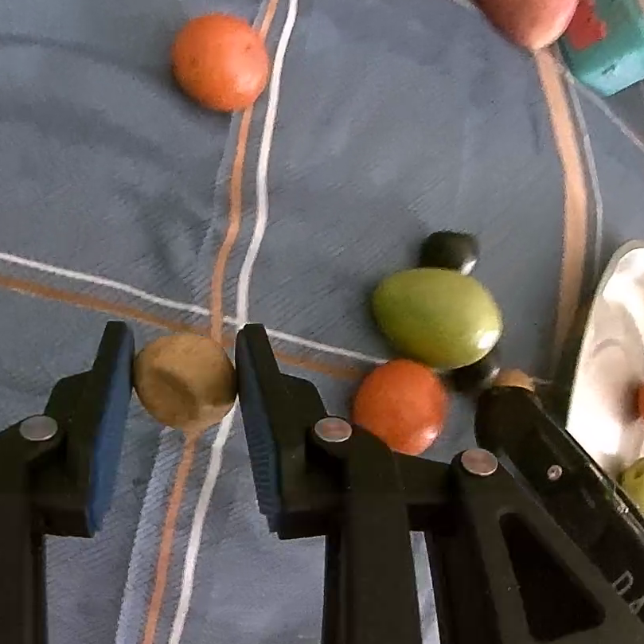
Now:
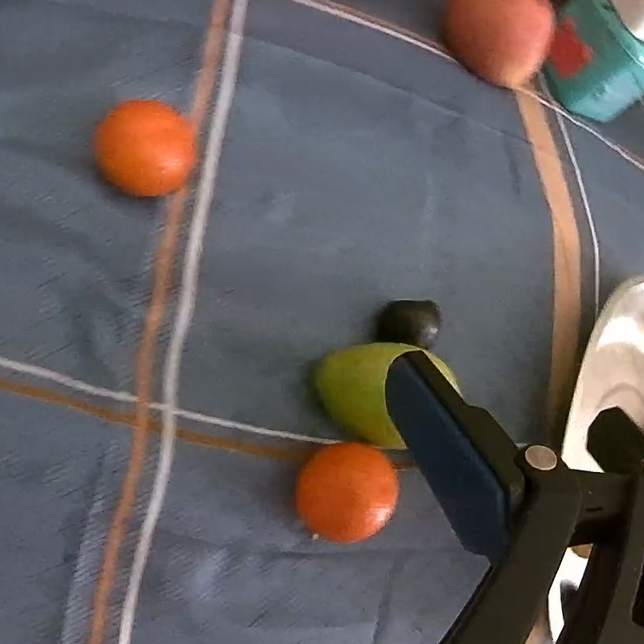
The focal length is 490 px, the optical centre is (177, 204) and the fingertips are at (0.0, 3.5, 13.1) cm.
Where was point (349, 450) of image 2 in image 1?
[403, 371]
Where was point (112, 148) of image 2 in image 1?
[191, 58]
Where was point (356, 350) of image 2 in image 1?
[407, 274]
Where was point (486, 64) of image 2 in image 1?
[513, 25]
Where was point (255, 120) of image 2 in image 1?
[318, 48]
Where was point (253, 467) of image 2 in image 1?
[317, 385]
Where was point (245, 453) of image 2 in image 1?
[310, 370]
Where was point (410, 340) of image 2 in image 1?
[453, 268]
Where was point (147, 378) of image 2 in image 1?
[221, 292]
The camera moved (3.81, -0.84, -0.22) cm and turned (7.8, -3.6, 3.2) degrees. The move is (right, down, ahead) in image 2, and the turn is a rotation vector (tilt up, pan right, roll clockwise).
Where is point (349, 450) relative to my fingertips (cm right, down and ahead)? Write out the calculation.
Same point in image 1: (403, 371)
Lens distortion: too large to triangulate
Depth by eye ≈ 14.3 cm
Right of the camera ≈ 5.8 cm
Down from the camera ≈ 8.3 cm
Offset = (right, down, depth) − fingertips = (5.8, 8.3, 14.3) − (0.0, 3.5, 13.1) = (5.8, 4.8, 1.2) cm
If I closed now, would that point be between the fingertips? no
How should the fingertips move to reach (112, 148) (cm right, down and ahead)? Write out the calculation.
Same point in image 1: (191, 58)
Lens distortion: small
With the camera's turn undone = (191, 58) rotated by (-7.8, 3.6, -3.2) degrees = (215, 126)
Disparity in x = 215 − 112 = 103 px
Pixels from centre = 215 − 177 = 38 px
Depth = (focal length × move right − pixels from centre × move ahead) / disparity = (490 × 3.81 − 38 × (-0.22)) / 103 = (1866.9 − (-8.36)) / 103 = 1875.26 / 103 = 18.2 cm
Right of the camera = (x − centre x) × depth / focal length = (112 − 177) × 18.2 / 490 = -2.4 cm
Down from the camera = (y − centre y) × depth / focal length = (148 − 204) × 18.2 / 490 = -2.1 cm
Offset = (right, down, depth) − fingertips = (-2.4, -2.1, 18.2) − (0.0, 3.5, 13.1) = (-2.4, -5.6, 5.1) cm
If I closed now, would that point be between the fingertips? no
